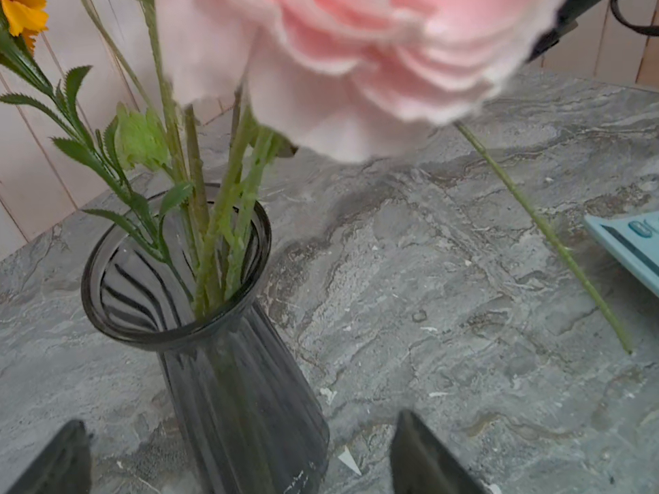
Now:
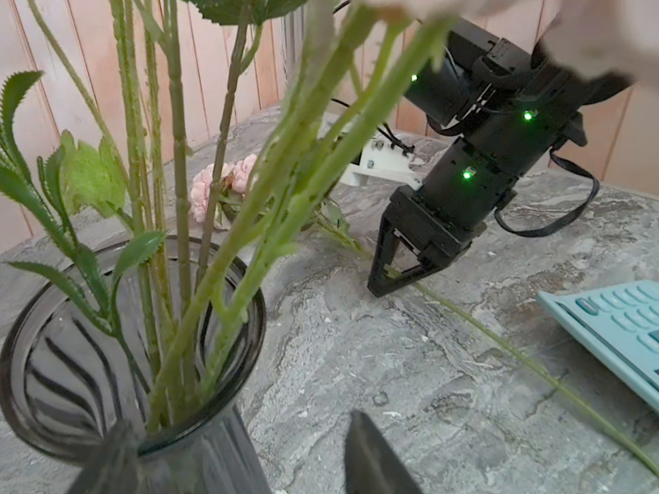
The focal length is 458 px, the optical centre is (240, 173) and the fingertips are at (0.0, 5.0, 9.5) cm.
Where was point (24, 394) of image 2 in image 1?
[100, 302]
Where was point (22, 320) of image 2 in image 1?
[96, 252]
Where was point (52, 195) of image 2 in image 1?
[110, 158]
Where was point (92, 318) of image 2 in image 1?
[148, 249]
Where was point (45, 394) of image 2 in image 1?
[116, 303]
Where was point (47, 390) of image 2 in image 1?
[117, 300]
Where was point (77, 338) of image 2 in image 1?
[138, 264]
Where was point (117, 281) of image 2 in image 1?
[162, 220]
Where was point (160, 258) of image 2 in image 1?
[195, 202]
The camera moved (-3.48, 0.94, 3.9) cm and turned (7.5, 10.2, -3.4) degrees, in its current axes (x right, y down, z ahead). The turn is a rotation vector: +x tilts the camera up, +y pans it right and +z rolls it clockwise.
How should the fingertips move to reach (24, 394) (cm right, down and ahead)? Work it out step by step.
Match in image 1: (100, 302)
Lens distortion: small
With the camera's turn undone = (100, 302) rotated by (-7.5, -10.2, 3.4) degrees = (-16, 371)
Shift in x = -16 - 24 = -40 px
Pixels from centre = -16 - 240 = -256 px
Depth = (focal length * move right - pixels from centre * move ahead) / shift = (458 * (-3.48) - (-256) * 3.9) / (-40) = (-1593.84 - (-998.4)) / (-40) = -595.44 / (-40) = 14.9 cm
Right of the camera ~ -7.0 cm
Down from the camera ~ 6.7 cm
From the fingertips = (right, down, depth) - fingertips = (-7.0, 6.7, 14.9) - (0.0, 5.0, 9.5) = (-7.0, 1.7, 5.4) cm
Would the fingertips close on that exact spot? no
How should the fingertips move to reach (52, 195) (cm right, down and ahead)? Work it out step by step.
Match in image 1: (110, 158)
Lens distortion: small
With the camera's turn undone = (110, 158) rotated by (-7.5, -10.2, 3.4) degrees = (15, 208)
Shift in x = 15 - 52 = -37 px
Pixels from centre = 15 - 240 = -225 px
Depth = (focal length * move right - pixels from centre * move ahead) / shift = (458 * (-3.48) - (-225) * 3.9) / (-37) = (-1593.84 - (-877.5)) / (-37) = -716.34 / (-37) = 19.4 cm
Right of the camera = (x - centre x) * depth / focal length = (52 - 240) * 19.4 / 458 = -8.0 cm
Down from the camera = (y - centre y) * depth / focal length = (195 - 173) * 19.4 / 458 = 0.9 cm
From the fingertips = (right, down, depth) - fingertips = (-8.0, 0.9, 19.4) - (0.0, 5.0, 9.5) = (-8.0, -4.1, 9.9) cm
Would the fingertips close on that exact spot? no
